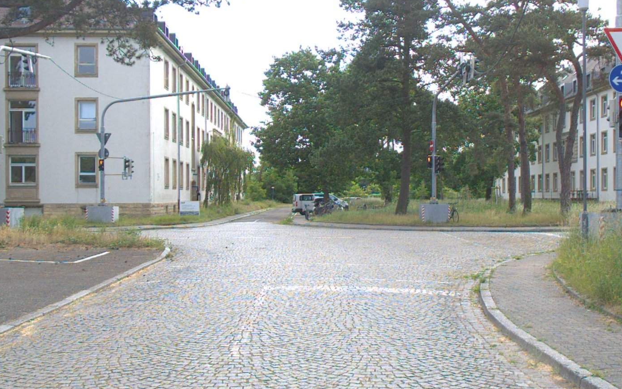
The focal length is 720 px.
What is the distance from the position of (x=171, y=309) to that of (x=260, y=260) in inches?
291

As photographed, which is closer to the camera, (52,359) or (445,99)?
(52,359)

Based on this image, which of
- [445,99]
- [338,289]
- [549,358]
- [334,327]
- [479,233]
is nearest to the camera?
[549,358]

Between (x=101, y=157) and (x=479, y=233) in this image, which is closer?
(x=479, y=233)

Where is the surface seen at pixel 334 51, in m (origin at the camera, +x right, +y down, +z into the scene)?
(1.50, -8.52, 45.31)

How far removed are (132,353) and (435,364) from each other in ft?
10.1

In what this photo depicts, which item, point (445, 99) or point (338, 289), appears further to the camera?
point (445, 99)

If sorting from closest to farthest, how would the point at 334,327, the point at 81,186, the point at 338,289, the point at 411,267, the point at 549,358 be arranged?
the point at 549,358 < the point at 334,327 < the point at 338,289 < the point at 411,267 < the point at 81,186

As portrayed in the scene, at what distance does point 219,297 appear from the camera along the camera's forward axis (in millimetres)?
11365

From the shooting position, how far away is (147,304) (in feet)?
35.6

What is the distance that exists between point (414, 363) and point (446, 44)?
34391 millimetres

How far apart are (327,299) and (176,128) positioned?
48.3 m

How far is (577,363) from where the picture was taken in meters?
6.47

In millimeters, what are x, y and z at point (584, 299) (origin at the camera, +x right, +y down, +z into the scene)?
(3868, 1407, 10093)

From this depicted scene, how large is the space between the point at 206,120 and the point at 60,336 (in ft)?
215

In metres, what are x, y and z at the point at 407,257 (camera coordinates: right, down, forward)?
(2.49, 1.56, 18.62)

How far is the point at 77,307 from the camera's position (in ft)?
37.0

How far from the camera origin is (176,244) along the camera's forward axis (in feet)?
80.8

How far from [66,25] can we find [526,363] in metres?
14.4

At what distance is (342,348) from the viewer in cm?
747

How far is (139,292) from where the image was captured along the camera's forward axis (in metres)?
12.6

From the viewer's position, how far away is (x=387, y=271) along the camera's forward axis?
49.9 feet

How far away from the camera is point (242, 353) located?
728 centimetres
